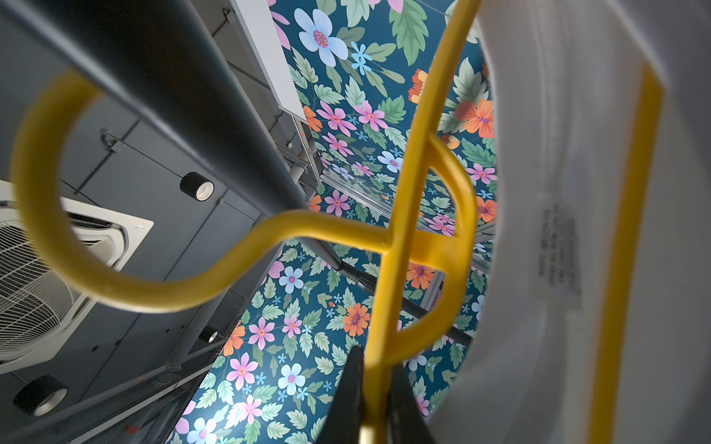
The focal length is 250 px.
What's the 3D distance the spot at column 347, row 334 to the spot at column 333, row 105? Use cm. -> 67.5
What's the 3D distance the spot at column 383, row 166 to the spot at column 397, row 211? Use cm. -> 56.2
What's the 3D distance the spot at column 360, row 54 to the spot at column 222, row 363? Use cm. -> 90.9
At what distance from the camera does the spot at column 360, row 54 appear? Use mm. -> 361
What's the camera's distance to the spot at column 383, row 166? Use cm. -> 63.1
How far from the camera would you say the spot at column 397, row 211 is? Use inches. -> 3.3
